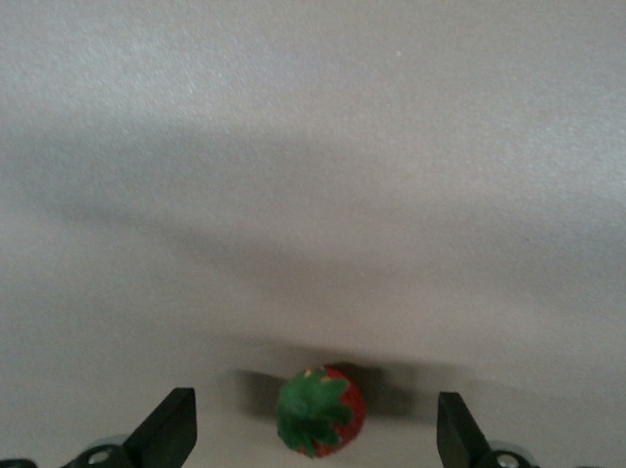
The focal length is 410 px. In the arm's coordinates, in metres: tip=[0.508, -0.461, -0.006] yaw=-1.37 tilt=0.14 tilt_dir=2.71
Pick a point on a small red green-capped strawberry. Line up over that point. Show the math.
Small red green-capped strawberry: pixel (320, 408)
Spot straight below the gripper: (317, 414)
Offset right in the image ≈ 0.005 m
Offset up in the image ≈ 0.016 m
Image right, in the arm's axes = (cos(yaw), sin(yaw)) = (cos(-1.37), sin(-1.37)) = (0.199, -0.980)
Image up, in the arm's axes = (-sin(yaw), cos(yaw)) = (0.980, 0.199)
Move = offset right * image right + offset up * image up = 0.005 * (0.199, -0.980) + 0.016 * (0.980, 0.199) = (0.017, -0.002) m
Target = tip + move = (0.508, -0.461) + (0.017, -0.002) = (0.525, -0.463) m
Distance to move = sqrt(0.017^2 + (-0.002)^2) = 0.017 m
Lined up before moving (within 0.02 m)? 0.017 < 0.02, so yes
